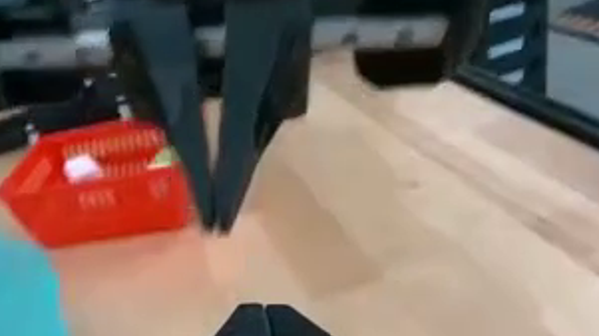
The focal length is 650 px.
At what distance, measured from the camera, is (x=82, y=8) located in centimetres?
23.3

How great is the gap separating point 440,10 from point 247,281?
22.5cm

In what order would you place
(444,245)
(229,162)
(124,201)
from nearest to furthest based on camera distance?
1. (229,162)
2. (444,245)
3. (124,201)

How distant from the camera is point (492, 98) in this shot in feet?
1.985

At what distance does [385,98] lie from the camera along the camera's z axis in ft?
2.131

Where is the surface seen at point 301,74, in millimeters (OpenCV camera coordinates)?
(0, -34, 246)

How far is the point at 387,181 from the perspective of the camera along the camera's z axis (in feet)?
1.633

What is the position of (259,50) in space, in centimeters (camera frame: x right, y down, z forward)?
(-1.4, -3.9, 22.1)

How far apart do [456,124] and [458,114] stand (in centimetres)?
1.9

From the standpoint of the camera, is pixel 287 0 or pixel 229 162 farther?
pixel 287 0

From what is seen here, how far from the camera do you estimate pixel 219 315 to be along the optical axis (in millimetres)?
383

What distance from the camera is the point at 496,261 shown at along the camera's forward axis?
0.390 metres

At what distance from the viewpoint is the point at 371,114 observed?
619 mm

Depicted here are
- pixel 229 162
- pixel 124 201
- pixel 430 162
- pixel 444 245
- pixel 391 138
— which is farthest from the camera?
pixel 391 138

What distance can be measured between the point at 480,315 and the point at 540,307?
0.030m

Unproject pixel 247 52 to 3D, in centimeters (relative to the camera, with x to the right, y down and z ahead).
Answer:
(-1.8, -3.9, 22.1)

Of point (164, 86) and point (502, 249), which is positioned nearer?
point (164, 86)

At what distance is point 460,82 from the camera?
0.652 meters

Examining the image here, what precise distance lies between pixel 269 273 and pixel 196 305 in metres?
0.052

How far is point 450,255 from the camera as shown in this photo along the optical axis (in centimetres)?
40.3

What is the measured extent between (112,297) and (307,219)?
0.148 meters

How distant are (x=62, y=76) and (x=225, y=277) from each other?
0.672ft

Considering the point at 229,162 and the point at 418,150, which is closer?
the point at 229,162
